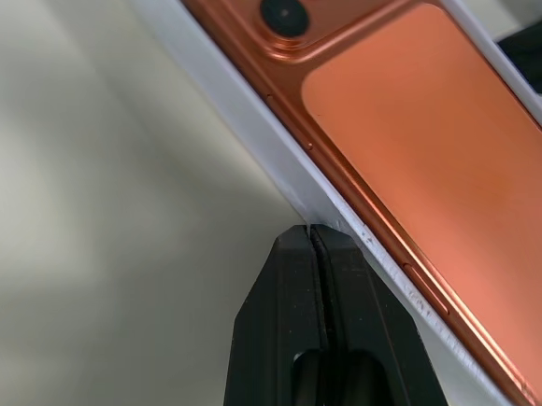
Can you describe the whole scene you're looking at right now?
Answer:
A black two-fingered gripper points up from the bottom of the view, its tips close to the white edge of what looks like a box or tray. Within that edge, on the right, is a copper-orange object that looks like a smartphone, seen from the back with a dark round camera lens near the top. The left side is a blurry, pale grey surface with soft patches of light.
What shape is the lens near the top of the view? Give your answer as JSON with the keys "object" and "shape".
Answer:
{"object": "lens", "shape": "round"}
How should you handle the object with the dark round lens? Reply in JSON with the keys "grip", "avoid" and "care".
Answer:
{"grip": "hold it gently by its opposite side edges", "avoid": "touching the lens or pressing the side buttons", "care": "use light force and don't drop or scrape it"}
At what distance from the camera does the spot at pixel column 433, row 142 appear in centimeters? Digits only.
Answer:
9.5
